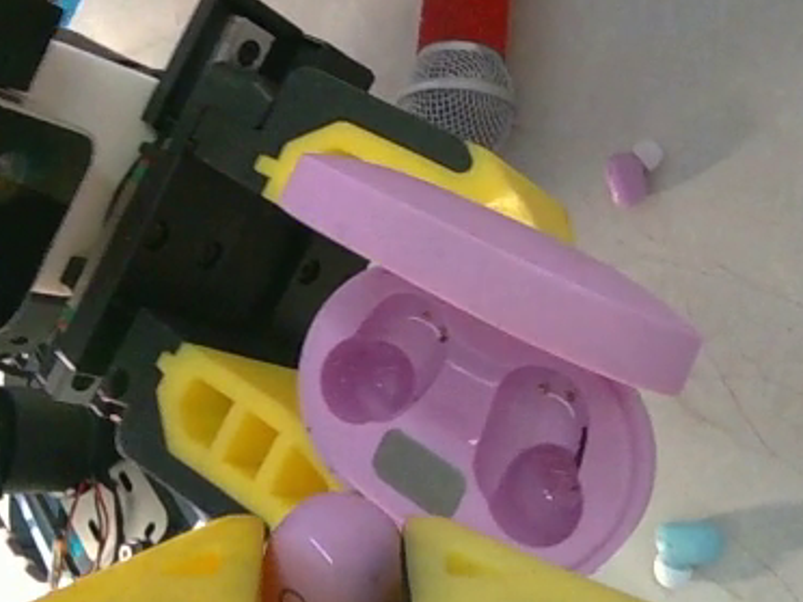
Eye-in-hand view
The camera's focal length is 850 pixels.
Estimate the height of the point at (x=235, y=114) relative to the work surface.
Its height is 22.2 cm.
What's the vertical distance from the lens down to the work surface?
It's 32.8 cm up.
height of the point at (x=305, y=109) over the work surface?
It's 21.8 cm up.
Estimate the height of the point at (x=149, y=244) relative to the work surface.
It's 22.0 cm up.
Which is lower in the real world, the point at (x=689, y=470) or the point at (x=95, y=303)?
The point at (x=689, y=470) is lower.
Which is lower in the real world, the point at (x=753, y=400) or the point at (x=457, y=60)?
It's the point at (x=753, y=400).
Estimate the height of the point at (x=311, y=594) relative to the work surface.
Its height is 26.0 cm.
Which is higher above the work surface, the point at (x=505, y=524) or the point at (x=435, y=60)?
It's the point at (x=505, y=524).
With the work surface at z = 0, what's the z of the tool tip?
The tips are 25.1 cm up.
